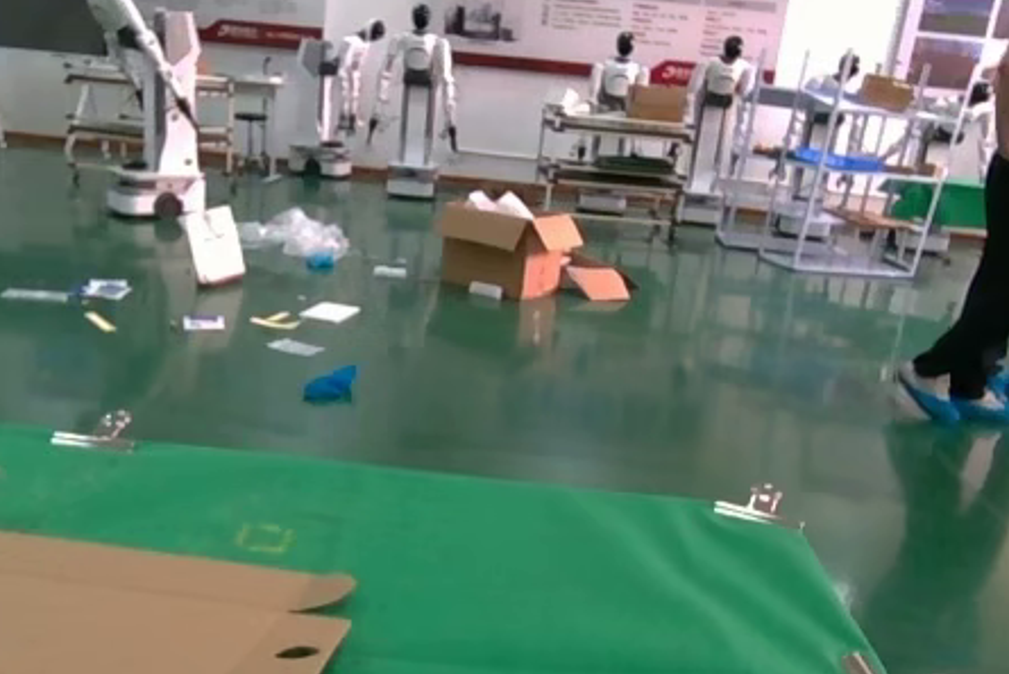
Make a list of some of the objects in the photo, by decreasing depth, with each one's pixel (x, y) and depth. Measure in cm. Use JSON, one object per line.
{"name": "humanoid robot", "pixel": [327, 155], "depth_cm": 619.2}
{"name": "humanoid robot", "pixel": [425, 55], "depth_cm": 585.8}
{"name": "humanoid robot", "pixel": [613, 80], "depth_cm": 569.7}
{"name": "humanoid robot", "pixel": [715, 85], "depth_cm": 561.6}
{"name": "clear plastic bag", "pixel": [293, 230], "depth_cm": 492.0}
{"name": "open cardboard box", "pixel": [524, 257], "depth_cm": 419.4}

